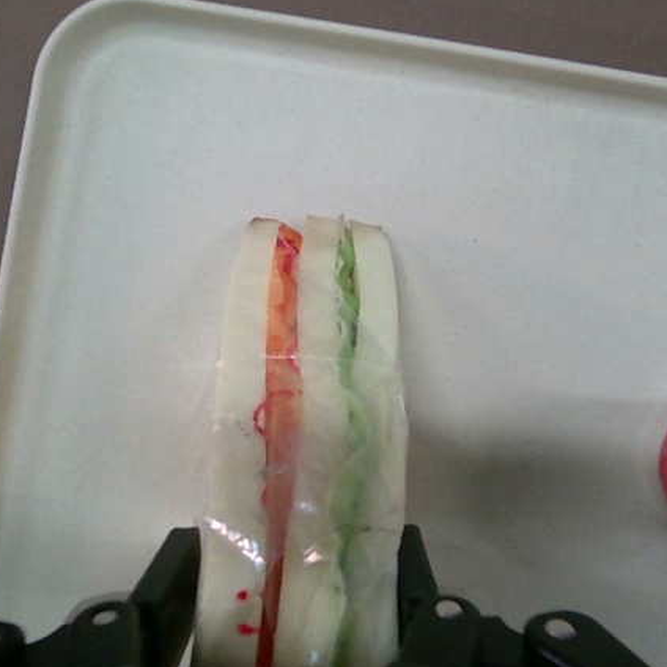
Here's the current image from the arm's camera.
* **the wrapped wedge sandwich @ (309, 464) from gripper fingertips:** 0.04 m
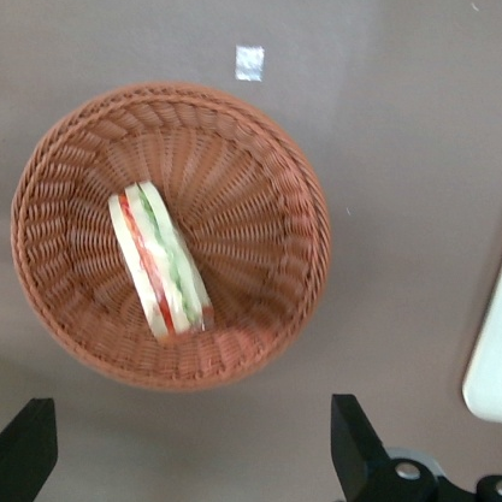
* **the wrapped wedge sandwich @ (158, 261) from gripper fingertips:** 0.24 m
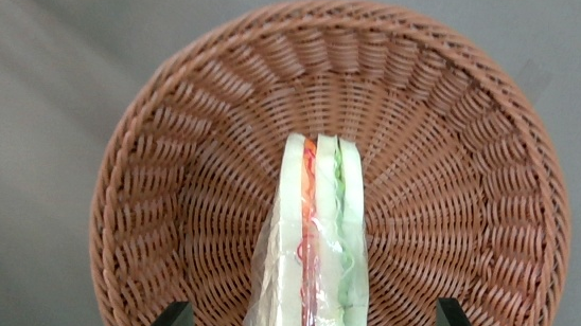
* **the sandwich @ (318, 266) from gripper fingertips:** 0.05 m
